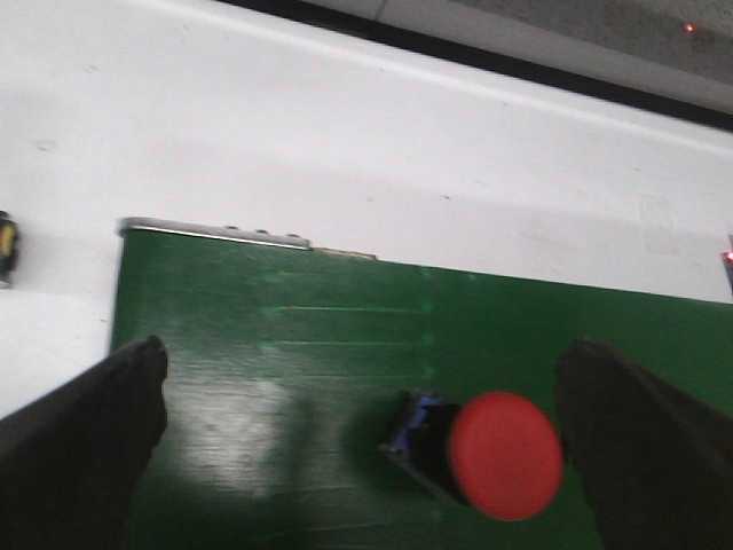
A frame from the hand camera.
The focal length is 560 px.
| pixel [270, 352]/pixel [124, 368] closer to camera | pixel [124, 368] |
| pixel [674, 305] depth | 31.4 cm |
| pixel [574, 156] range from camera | 41.8 cm |
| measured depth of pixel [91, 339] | 28.0 cm |
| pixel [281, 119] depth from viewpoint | 34.7 cm |
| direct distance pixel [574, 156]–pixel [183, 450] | 33.4 cm |
